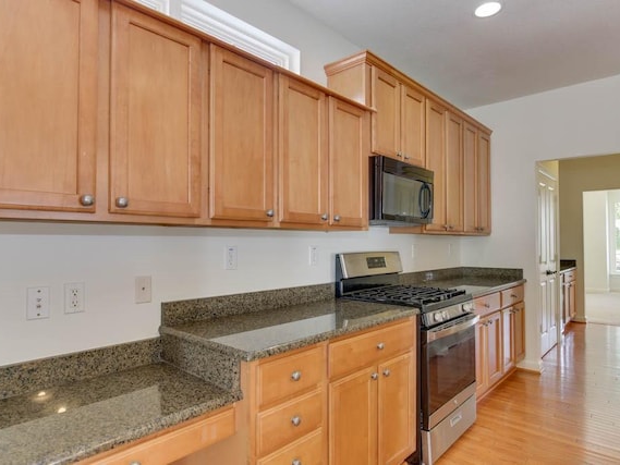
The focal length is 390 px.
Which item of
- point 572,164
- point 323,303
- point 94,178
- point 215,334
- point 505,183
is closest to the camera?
point 94,178

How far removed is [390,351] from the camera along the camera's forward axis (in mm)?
2082

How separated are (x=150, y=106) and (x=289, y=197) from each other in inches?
30.1

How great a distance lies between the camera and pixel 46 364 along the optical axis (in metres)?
1.37

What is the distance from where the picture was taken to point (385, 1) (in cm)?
241

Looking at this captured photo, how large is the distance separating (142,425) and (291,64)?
216 cm

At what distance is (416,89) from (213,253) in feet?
6.59

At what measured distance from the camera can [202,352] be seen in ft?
5.00

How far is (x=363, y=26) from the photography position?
2696mm

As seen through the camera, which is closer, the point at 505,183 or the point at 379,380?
the point at 379,380

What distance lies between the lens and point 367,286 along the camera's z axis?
2.89m

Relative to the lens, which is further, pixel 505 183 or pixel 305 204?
pixel 505 183

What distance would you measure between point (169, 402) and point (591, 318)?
7407 mm

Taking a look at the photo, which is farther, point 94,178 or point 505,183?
point 505,183

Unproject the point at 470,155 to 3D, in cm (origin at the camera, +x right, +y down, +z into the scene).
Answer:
(157, -76, 384)

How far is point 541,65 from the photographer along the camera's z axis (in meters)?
3.33

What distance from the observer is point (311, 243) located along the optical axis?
2.53 m

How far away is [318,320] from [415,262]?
78.0 inches

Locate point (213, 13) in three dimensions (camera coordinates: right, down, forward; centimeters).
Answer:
(-51, -116, 203)

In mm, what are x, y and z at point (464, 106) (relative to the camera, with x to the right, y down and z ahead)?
(1723, -1411, 4363)

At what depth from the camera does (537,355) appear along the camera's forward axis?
4.02m

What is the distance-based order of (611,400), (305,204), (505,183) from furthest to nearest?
(505,183), (611,400), (305,204)

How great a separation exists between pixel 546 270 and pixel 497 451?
101 inches
